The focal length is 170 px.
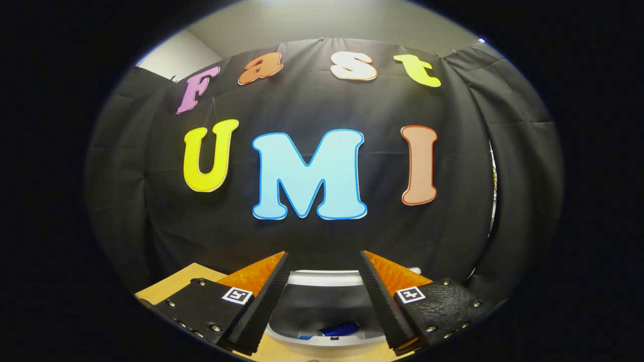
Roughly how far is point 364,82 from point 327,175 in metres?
0.416

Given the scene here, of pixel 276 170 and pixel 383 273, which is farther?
pixel 276 170

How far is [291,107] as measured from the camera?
465mm

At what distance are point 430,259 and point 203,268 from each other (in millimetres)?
1055

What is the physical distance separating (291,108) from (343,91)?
18.9cm

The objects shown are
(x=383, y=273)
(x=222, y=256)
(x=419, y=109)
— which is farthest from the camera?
(x=222, y=256)

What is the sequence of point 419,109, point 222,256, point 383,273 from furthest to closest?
point 222,256, point 419,109, point 383,273

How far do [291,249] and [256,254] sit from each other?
0.141 meters

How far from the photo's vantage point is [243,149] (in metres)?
0.472

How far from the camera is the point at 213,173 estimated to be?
0.473m

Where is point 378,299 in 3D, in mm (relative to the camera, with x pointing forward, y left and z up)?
(74, -35, -84)

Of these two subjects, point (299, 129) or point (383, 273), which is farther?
point (299, 129)

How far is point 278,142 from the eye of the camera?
1.495 feet

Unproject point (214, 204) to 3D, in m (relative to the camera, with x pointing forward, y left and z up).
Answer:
(0.484, 0.404, -0.078)

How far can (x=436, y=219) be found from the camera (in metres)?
0.472

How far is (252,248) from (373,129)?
0.607 m

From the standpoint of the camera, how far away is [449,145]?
444 millimetres

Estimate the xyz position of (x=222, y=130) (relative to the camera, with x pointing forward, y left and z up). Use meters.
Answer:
(0.472, 0.377, 0.233)

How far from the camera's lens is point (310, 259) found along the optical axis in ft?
1.589

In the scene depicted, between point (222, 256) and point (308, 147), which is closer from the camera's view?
point (308, 147)

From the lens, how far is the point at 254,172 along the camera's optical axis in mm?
470

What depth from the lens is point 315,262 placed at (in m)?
0.485

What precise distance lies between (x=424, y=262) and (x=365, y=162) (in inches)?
20.76
